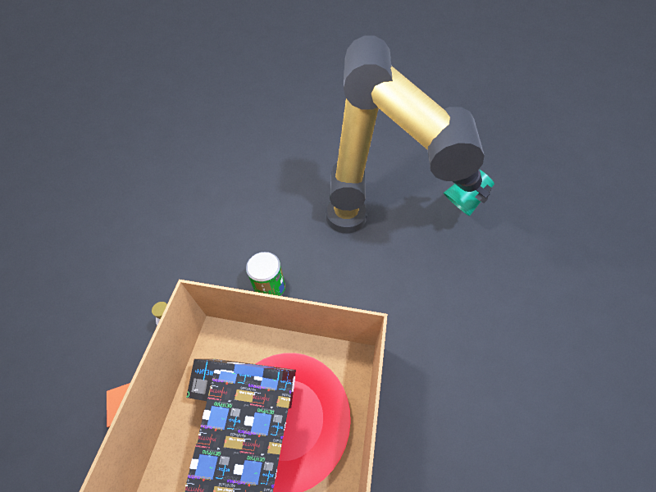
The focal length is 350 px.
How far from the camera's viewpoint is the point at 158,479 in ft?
2.106

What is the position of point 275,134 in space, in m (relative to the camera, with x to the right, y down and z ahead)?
(-0.175, -0.371, 1.171)

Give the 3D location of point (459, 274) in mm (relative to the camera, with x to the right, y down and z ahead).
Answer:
(325, 70, 872)

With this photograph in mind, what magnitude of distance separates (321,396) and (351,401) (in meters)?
0.060

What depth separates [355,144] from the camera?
72.1 cm

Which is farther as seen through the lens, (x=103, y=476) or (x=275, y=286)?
(x=275, y=286)

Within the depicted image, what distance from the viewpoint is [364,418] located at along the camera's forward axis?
2.275 feet

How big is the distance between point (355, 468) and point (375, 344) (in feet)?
0.766

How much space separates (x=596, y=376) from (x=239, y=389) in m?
0.723

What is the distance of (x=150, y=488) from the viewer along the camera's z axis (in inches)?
24.98

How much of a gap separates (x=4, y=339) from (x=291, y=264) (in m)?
0.662

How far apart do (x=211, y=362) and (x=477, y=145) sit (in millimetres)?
596

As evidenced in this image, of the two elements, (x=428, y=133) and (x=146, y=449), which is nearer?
(x=428, y=133)

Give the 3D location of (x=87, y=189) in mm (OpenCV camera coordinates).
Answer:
(-709, -166, 1041)

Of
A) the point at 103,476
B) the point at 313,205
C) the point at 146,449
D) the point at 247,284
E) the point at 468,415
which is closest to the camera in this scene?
the point at 103,476

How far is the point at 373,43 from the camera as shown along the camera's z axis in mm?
602

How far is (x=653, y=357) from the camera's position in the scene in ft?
2.482

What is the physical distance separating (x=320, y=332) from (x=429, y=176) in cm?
58.5

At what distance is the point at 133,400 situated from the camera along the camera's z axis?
0.581 m

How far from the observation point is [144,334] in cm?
79.5

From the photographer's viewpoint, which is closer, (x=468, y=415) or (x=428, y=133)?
(x=428, y=133)

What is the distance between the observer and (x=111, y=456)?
0.545 m

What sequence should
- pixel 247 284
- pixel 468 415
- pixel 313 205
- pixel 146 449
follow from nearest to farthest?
1. pixel 146 449
2. pixel 468 415
3. pixel 247 284
4. pixel 313 205
